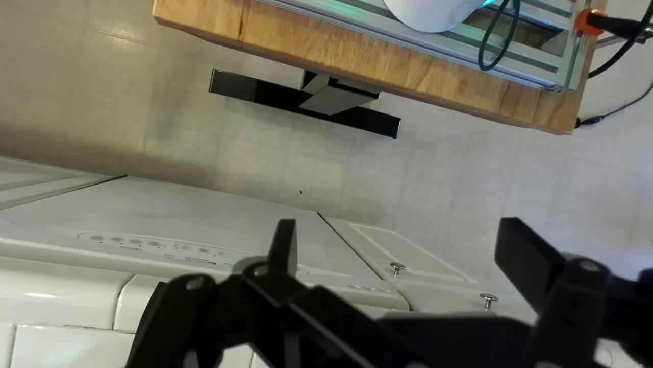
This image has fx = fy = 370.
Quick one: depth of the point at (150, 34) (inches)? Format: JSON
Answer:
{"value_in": 46.7}
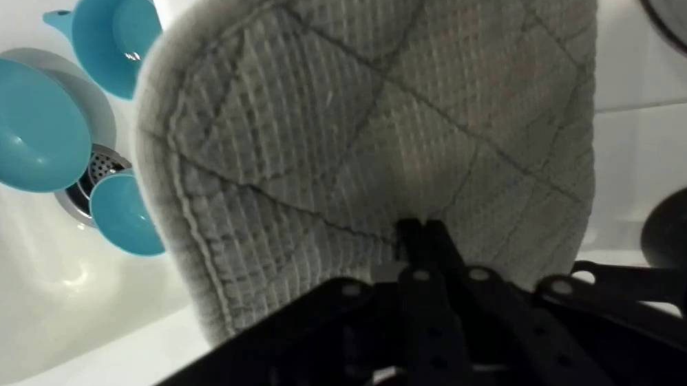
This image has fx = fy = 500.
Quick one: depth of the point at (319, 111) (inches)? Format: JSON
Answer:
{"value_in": 5.5}
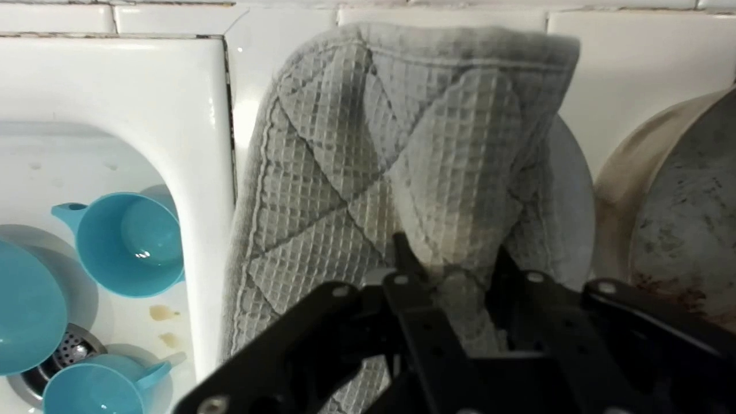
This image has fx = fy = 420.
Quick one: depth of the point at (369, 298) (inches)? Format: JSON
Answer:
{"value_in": 4.9}
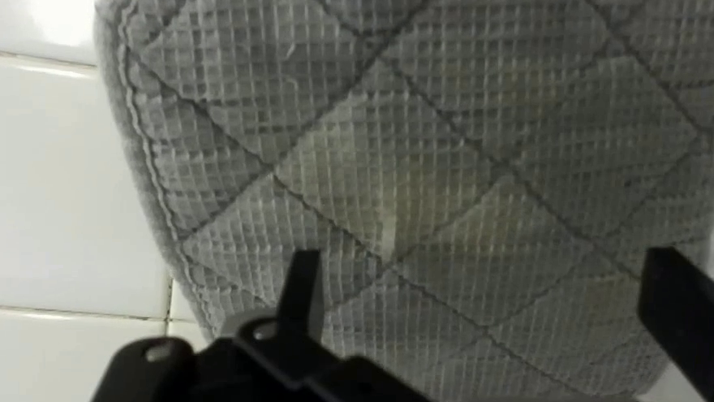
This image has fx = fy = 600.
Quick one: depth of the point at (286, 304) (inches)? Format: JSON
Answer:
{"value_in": 5.1}
